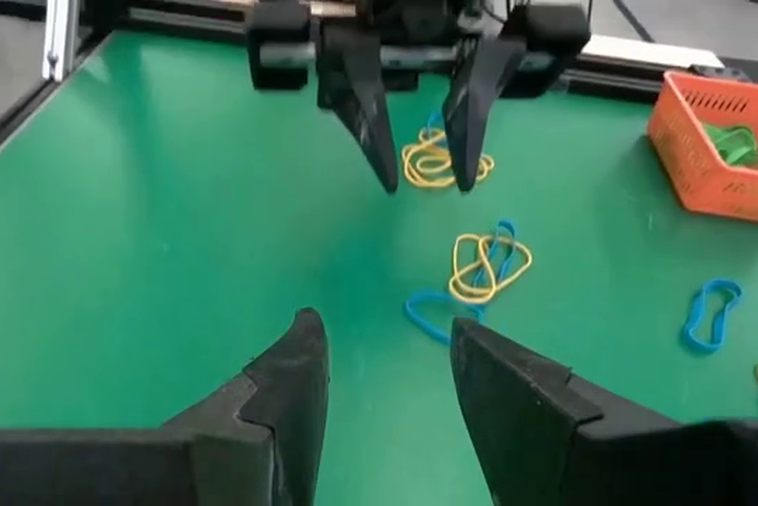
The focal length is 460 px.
Question: From the fingertips, how far forward (along the gripper axis) is the orange basket at (741, 191)?
Answer: 10.5 inches

Question: Left or right of the claw is the orange basket at (741, 191)?
Answer: right

